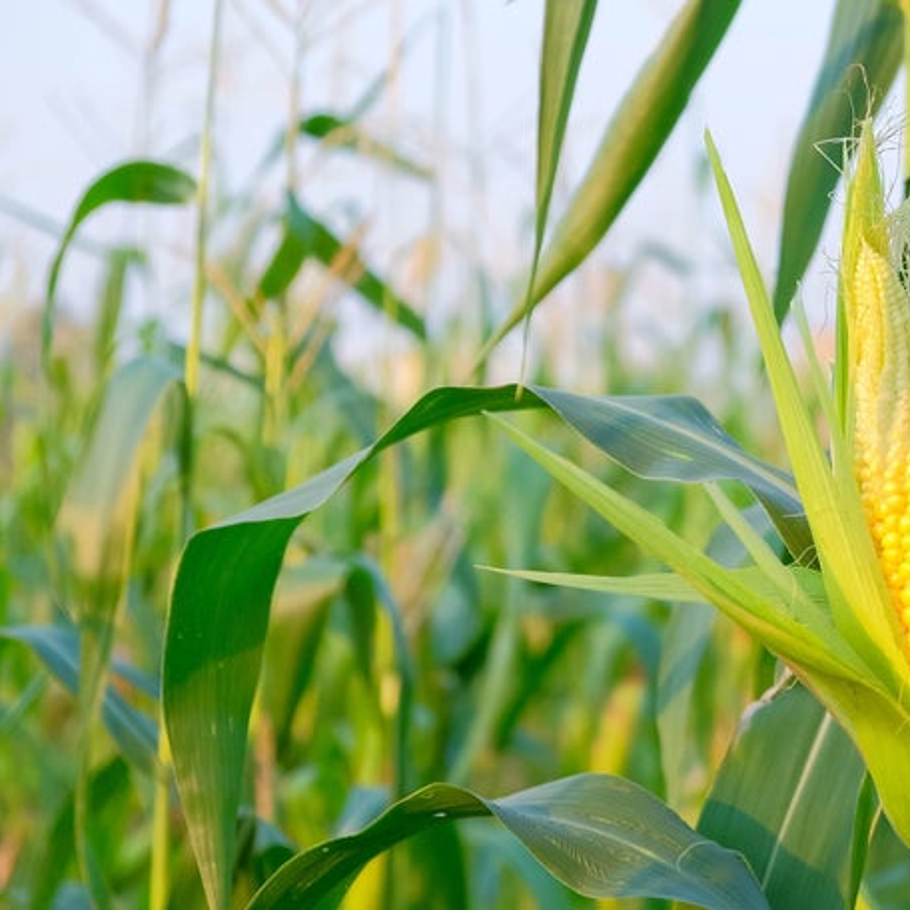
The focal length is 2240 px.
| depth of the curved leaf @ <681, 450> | 73.4 centimeters |
